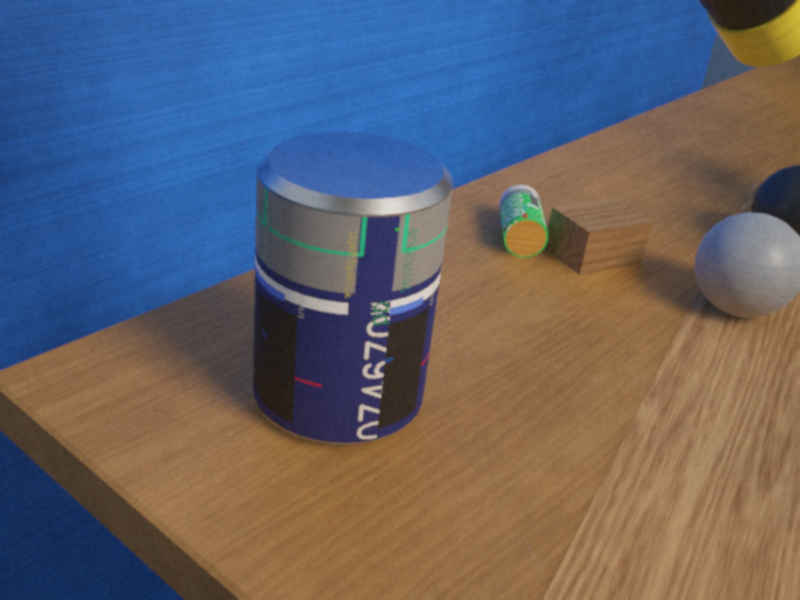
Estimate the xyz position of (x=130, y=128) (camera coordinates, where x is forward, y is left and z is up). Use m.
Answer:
(0.518, 0.161, 0.103)

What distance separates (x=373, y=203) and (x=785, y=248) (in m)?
0.253

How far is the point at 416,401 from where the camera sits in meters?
0.361

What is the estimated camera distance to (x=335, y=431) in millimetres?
344

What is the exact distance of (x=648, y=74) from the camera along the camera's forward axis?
3.478 ft

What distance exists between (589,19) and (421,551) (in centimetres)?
72.1

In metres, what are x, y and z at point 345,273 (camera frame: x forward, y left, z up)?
(0.307, 0.019, 0.009)

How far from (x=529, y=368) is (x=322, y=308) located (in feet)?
0.451

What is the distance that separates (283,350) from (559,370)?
14.8 cm

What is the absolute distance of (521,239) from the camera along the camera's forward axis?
50.9 centimetres

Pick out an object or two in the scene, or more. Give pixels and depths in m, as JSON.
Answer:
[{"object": "ball", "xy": [749, 265], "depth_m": 0.444}, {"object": "can", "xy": [346, 283], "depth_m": 0.310}]

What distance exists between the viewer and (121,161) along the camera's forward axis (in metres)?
0.523

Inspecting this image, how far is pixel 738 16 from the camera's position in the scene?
0.243m

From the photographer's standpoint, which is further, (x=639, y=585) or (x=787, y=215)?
(x=787, y=215)

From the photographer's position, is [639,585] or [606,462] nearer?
[639,585]

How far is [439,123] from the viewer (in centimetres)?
76.2

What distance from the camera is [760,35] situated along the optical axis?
247 millimetres

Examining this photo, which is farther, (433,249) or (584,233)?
(584,233)
